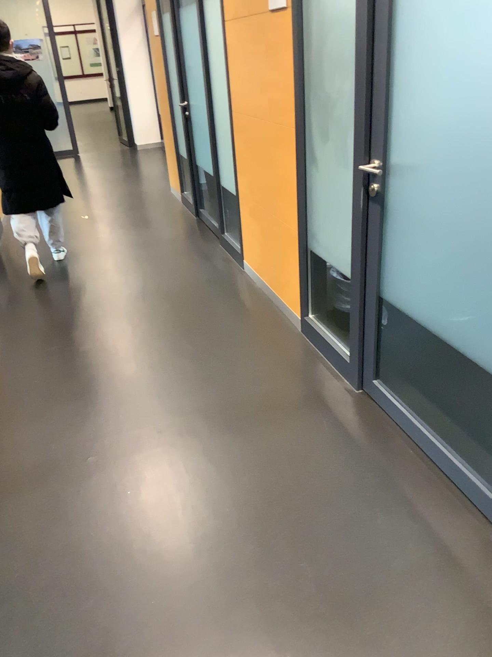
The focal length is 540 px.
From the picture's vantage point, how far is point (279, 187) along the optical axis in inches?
114

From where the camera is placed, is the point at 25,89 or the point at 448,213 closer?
the point at 448,213

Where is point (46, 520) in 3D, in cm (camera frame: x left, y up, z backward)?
(71, -71, -193)

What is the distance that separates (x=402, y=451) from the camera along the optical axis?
2.11 metres

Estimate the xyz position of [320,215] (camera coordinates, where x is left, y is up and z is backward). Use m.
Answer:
(-0.35, 0.49, -2.53)

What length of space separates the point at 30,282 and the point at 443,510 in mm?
3211

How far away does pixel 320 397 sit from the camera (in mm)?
2475

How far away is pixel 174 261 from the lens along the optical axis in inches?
165

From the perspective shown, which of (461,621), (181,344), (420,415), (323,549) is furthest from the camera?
(181,344)

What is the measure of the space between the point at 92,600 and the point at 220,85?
3262mm

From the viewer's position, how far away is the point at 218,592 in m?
1.62

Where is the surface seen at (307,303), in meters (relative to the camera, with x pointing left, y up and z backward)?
(-0.34, 0.10, -2.97)

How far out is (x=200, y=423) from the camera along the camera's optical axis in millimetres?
2377

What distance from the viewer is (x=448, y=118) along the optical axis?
1572mm

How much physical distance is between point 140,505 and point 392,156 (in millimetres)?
1535

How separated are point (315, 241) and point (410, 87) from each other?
3.20 ft

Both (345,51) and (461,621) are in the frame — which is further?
(345,51)

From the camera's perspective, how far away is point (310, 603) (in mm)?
1566

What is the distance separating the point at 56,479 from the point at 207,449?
0.60 meters

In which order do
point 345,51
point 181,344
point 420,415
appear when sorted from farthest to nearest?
point 181,344 → point 420,415 → point 345,51

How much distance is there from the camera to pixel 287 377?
2.65 meters

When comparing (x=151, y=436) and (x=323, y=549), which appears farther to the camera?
(x=151, y=436)

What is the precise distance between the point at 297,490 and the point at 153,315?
1723 millimetres
